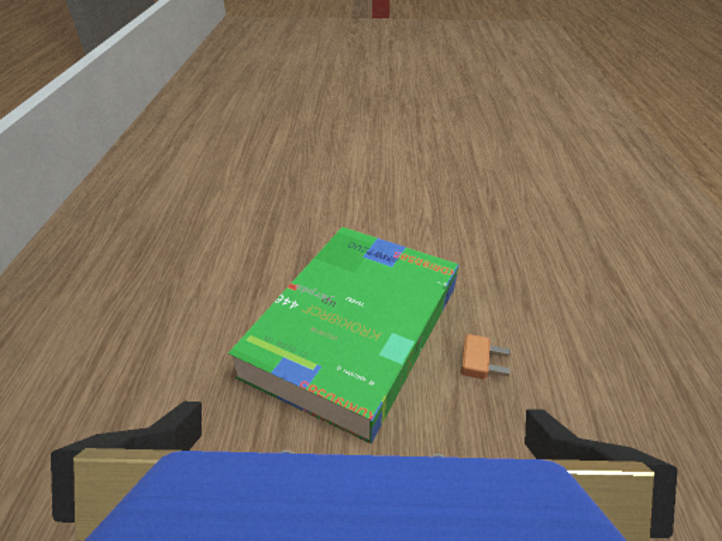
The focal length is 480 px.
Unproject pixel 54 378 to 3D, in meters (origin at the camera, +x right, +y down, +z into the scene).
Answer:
(-0.273, 0.096, 0.432)

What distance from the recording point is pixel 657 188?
66.4 cm

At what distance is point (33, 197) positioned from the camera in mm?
578

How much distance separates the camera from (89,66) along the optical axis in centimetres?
68.3

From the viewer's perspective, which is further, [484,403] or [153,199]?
[153,199]

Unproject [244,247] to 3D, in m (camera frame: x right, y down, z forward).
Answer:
(-0.136, -0.027, 0.567)

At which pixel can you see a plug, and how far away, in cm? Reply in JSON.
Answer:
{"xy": [480, 357], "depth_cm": 43.3}

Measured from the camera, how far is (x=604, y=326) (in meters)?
0.479

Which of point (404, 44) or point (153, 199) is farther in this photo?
point (404, 44)

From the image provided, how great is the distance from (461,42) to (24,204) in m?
0.940

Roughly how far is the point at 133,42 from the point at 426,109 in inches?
19.77

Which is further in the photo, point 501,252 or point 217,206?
point 217,206

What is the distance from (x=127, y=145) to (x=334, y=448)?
59.9 centimetres

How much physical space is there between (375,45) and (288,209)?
649mm

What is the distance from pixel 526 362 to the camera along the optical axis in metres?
0.446

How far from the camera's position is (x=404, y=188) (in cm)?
66.2

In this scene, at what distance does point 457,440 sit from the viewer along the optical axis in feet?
1.277

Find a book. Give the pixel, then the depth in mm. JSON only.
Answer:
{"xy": [347, 330], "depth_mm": 427}

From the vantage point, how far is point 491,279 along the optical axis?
1.732ft
